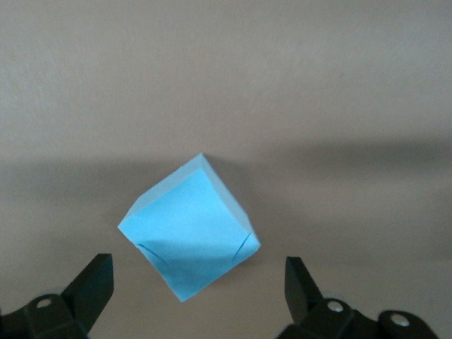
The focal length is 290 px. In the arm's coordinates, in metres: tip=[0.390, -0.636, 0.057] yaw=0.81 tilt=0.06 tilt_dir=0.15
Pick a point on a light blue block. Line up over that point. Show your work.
Light blue block: at (188, 224)
Spot straight below the gripper: (199, 268)
Error right in the image ≈ -0.006 m
Error up in the image ≈ 0.028 m
Image right, in the arm's axes = (cos(yaw), sin(yaw)) = (cos(0.81), sin(0.81)) = (0.689, 0.724)
Image up, in the arm's axes = (-sin(yaw), cos(yaw)) = (-0.724, 0.689)
Move = error right × image right + error up × image up = -0.006 × (0.689, 0.724) + 0.028 × (-0.724, 0.689) = (-0.024, 0.015) m
Goal = tip + move = (0.390, -0.636) + (-0.024, 0.015) = (0.366, -0.621) m
Distance to move = √((-0.024)² + 0.015²) = 0.028 m
Already lined up (within 0.02 m)? 0.028 ≥ 0.02, so no
